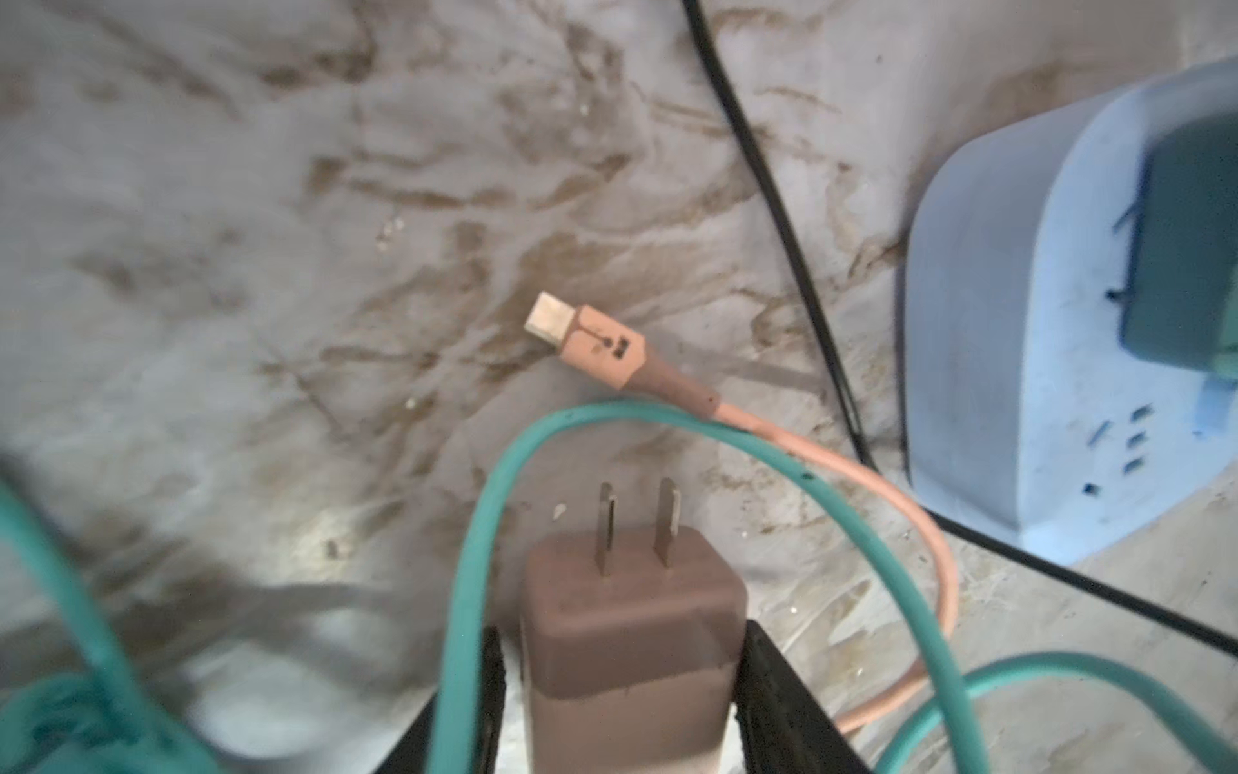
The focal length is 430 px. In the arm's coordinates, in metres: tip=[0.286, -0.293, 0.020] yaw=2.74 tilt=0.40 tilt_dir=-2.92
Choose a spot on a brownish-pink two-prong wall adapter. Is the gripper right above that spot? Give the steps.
Brownish-pink two-prong wall adapter: pixel (632, 623)
Going straight down, the gripper lands at: (612, 648)
Offset right in the picture ≈ -0.001 m
Offset up in the picture ≈ 0.018 m
Picture right, in the arm's axes = (cos(yaw), sin(yaw)) = (cos(2.74), sin(2.74)) = (-0.920, 0.391)
Picture up, in the arm's axes = (-sin(yaw), cos(yaw)) = (-0.391, -0.920)
Move = offset right · picture right + offset up · picture up = -0.001 · (-0.920, 0.391) + 0.018 · (-0.391, -0.920) = (-0.006, -0.017) m
Goal = tip + move = (0.286, -0.293) + (-0.006, -0.017) = (0.280, -0.310) m
Length of the move = √((-0.006)² + (-0.017)²) = 0.018 m
Lined up (within 0.02 m)? 0.018 < 0.02, so yes
